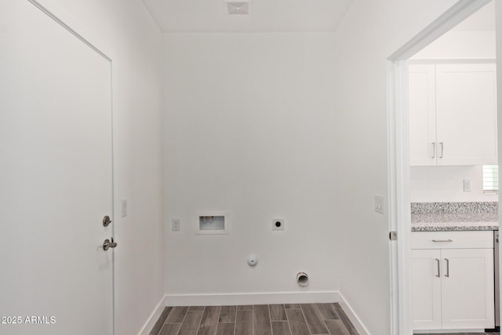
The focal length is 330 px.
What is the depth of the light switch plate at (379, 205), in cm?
214.6
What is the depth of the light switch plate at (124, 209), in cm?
210.9
